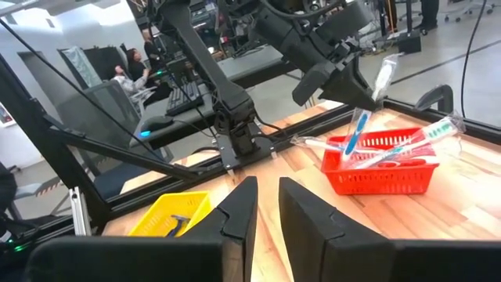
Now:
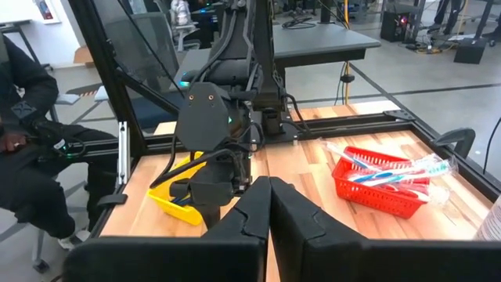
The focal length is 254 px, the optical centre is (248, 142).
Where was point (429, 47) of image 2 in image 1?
[373, 49]
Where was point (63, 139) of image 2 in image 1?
[7, 231]
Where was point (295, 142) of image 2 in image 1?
[273, 154]
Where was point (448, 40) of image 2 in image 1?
[387, 39]
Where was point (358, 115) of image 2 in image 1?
[330, 110]
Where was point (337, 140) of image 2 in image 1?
[316, 137]
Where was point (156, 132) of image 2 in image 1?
[121, 193]
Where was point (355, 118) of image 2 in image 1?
[328, 113]
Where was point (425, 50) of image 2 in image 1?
[371, 53]
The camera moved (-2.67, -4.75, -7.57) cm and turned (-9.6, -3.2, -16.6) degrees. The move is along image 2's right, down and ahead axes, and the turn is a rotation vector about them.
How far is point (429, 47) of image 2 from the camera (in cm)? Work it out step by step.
Match in image 1: (373, 49)
Lens distortion: small
Corrected for the turn = (373, 49) rotated by (9.6, 3.2, 16.6) degrees = (431, 41)
Shift in y = 41 - 47 = -6 px, too small to triangulate
Depth ≈ 396.5 cm
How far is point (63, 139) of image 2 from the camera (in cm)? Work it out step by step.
Match in image 1: (7, 231)
Lens distortion: small
Corrected for the turn = (7, 231) rotated by (9.6, 3.2, 16.6) degrees = (29, 118)
Shift in x = 29 - 63 = -34 px
Pixels from centre = 29 - 248 = -219 px
Depth = (focal length * move right - pixels from centre * move ahead) / shift = (254 * (-2.67) - (-219) * (-7.57)) / (-34) = (-678.18 - 1657.83) / (-34) = -2336.01 / (-34) = 68.7 cm
